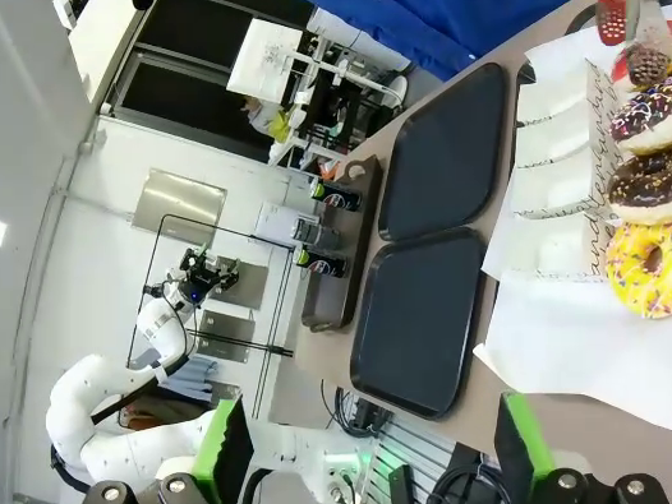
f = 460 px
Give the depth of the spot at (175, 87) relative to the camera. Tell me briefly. 435.3 cm or so.
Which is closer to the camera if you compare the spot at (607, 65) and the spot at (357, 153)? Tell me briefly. The spot at (607, 65), I think.
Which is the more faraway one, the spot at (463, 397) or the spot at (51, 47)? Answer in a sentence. It's the spot at (51, 47).
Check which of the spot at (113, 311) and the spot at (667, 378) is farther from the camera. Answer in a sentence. The farther one is the spot at (113, 311).
